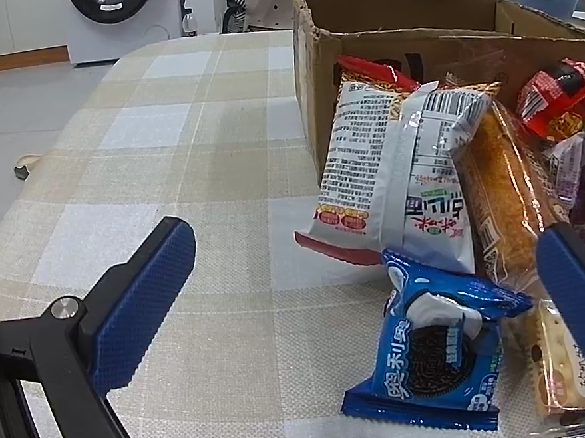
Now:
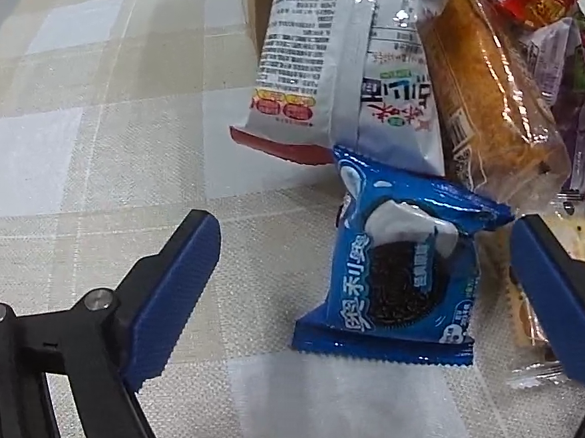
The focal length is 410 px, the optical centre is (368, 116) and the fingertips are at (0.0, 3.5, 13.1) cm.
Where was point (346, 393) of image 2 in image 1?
out of view
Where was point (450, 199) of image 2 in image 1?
[478, 291]
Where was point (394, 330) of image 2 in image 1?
[429, 399]
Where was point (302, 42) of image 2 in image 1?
[357, 166]
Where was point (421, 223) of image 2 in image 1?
[452, 310]
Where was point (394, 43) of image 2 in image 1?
[432, 168]
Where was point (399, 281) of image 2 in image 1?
[434, 358]
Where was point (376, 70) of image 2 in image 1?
[417, 190]
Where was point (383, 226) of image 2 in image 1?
[421, 314]
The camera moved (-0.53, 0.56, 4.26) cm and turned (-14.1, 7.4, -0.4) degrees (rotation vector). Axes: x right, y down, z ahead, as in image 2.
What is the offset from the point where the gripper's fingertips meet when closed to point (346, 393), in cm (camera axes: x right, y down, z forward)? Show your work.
In image 1: out of view, so can't triangulate
Depth ≈ 15.0 cm
Right of the camera ≈ -1.0 cm
Down from the camera ≈ 12.2 cm
From the fingertips = (right, down, depth) − fingertips = (-1.0, 12.2, 15.0) − (0.0, 3.5, 13.1) = (-1.0, 8.7, 1.9) cm
Between the fingers? no
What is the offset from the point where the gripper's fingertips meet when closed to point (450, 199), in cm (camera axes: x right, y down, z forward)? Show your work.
In image 1: (478, 291)
Lens distortion: too large to triangulate
Depth ≈ 16.2 cm
Right of the camera ≈ 3.4 cm
Down from the camera ≈ 3.4 cm
From the fingertips = (right, down, depth) − fingertips = (3.4, 3.4, 16.2) − (0.0, 3.5, 13.1) = (3.4, -0.1, 3.1) cm
Between the fingers? no
